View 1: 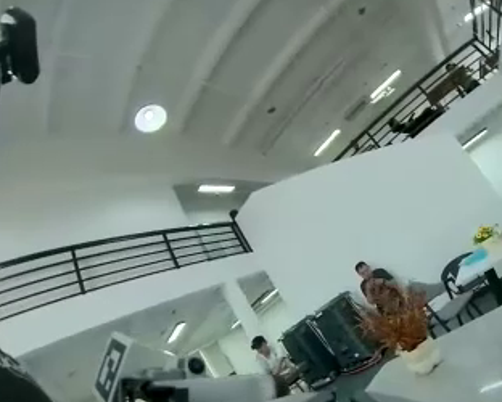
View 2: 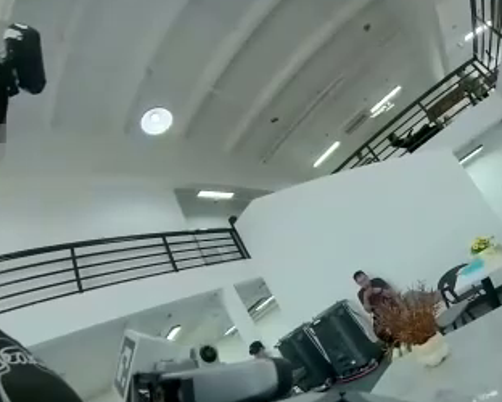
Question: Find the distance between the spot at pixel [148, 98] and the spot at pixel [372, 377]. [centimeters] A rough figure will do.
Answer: It comes to 669 centimeters.

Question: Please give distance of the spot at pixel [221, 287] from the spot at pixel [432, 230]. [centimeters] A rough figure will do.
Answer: approx 360 centimeters

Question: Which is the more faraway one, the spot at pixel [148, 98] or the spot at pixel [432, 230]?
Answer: The spot at pixel [148, 98], I'd say.

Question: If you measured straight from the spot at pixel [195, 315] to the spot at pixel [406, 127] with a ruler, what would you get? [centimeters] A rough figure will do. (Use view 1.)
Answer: Best guess: 608 centimeters.

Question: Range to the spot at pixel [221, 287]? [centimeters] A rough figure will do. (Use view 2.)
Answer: Looks like 434 centimeters.

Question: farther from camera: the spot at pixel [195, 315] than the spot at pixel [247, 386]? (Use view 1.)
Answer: Yes

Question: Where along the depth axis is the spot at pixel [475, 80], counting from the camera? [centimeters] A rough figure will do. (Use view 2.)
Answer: 360 centimeters from the camera.

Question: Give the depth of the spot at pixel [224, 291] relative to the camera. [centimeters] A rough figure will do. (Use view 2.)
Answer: Roughly 435 centimeters from the viewpoint.

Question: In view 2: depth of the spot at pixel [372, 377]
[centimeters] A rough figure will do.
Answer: 225 centimeters, roughly.

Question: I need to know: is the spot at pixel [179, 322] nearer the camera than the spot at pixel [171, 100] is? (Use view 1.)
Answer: Yes

